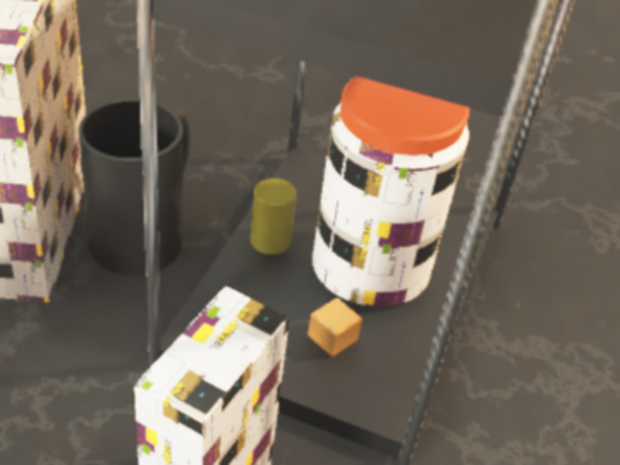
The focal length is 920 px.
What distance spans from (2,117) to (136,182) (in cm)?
11.2

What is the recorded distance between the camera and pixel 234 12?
43.9 centimetres

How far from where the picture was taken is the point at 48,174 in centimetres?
64.1

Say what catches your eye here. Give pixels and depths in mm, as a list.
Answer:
- cube (334, 326): 628 mm
- box (9, 114): 559 mm

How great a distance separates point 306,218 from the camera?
74.5 cm

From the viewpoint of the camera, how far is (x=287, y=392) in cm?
61.4

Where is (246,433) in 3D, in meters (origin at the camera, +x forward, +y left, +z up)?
(0.500, 0.035, -0.110)

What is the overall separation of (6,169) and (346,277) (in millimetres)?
247

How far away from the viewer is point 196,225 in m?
0.752

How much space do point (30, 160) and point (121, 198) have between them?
0.269ft

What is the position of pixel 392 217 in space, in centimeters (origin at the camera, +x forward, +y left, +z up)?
(61.5, -5.4, 1.0)

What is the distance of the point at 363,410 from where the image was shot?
609mm

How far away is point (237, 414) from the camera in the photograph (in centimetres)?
47.2

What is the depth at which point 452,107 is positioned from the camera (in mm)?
605
